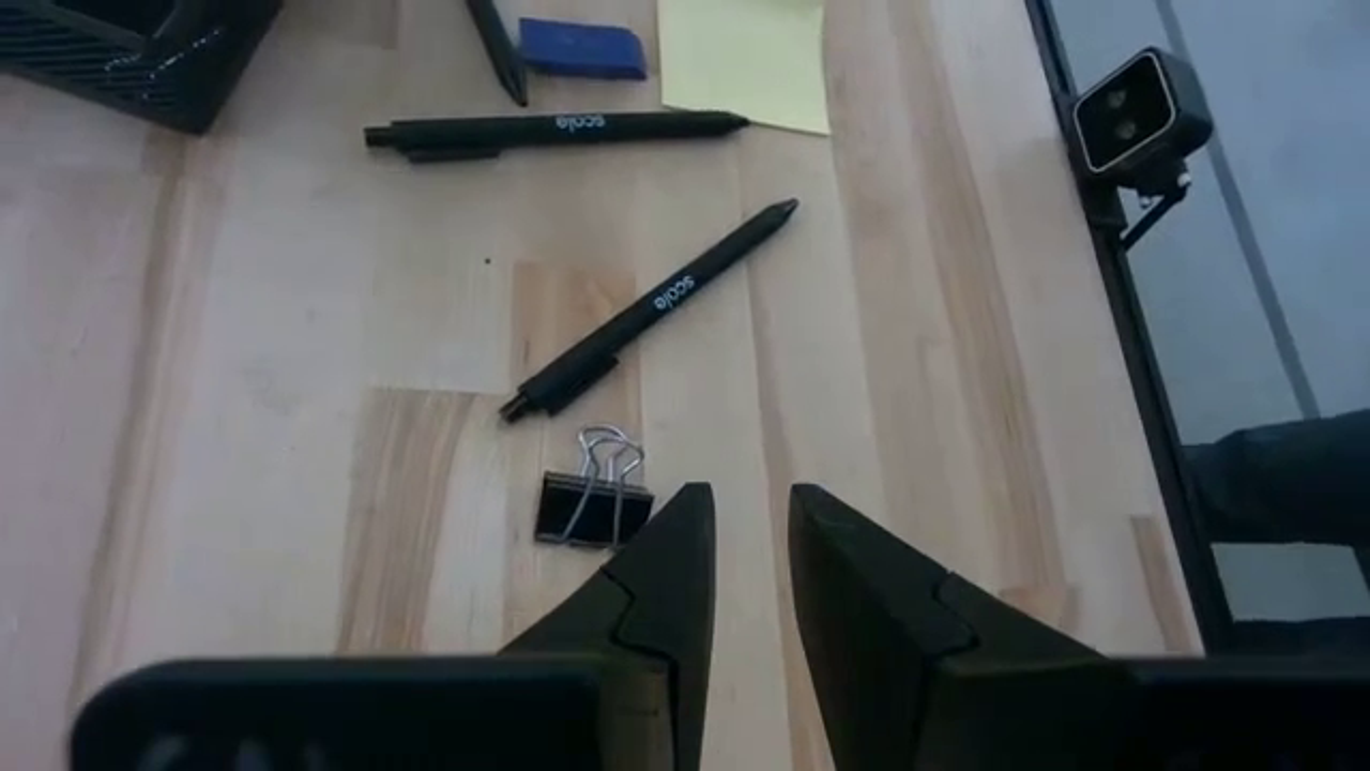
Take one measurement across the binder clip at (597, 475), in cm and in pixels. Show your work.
Physical span ≈ 3.9 cm
Opposite edges: (590, 547), (602, 427)
Apparent span = √((602 − 590)² + (547 − 427)²) = 121 px
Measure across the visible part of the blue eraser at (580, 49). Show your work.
Physical span ≈ 4.7 cm
Opposite edges: (520, 44), (642, 56)
Apparent span = √((642 − 520)² + (56 − 44)²) = 123 px
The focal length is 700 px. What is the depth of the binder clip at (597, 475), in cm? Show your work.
Distance from the camera = focal length × physical span / apparent span = 700 × 3.9 / 121 = 22.6 cm
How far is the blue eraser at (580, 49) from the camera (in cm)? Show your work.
Distance from the camera = focal length × physical span / apparent span = 700 × 4.7 / 123 = 26.7 cm
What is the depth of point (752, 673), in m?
0.218
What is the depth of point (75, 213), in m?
0.197
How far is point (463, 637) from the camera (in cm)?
19.5
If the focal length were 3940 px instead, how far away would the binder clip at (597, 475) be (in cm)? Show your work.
Distance from the camera = focal length × physical span / apparent span = 3940 × 3.9 / 121 = 127.0 cm
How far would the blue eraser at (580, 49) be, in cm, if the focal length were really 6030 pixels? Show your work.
Distance from the camera = focal length × physical span / apparent span = 6030 × 4.7 / 123 = 230.4 cm
